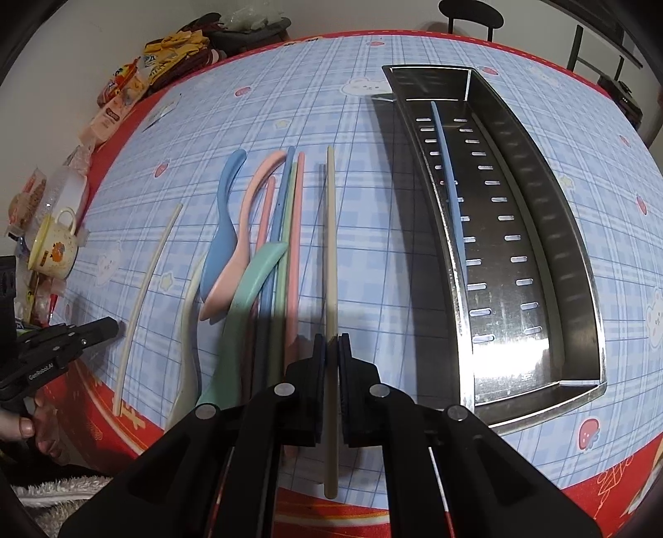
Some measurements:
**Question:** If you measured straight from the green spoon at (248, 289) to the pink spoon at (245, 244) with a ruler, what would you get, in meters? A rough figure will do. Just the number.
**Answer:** 0.03

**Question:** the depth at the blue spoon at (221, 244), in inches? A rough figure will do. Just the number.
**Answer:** 6

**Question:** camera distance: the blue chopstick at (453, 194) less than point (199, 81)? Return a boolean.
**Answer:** True

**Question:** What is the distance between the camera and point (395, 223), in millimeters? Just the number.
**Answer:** 164

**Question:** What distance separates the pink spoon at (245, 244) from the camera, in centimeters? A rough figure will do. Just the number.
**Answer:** 16

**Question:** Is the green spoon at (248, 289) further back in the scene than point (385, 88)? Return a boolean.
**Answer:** False

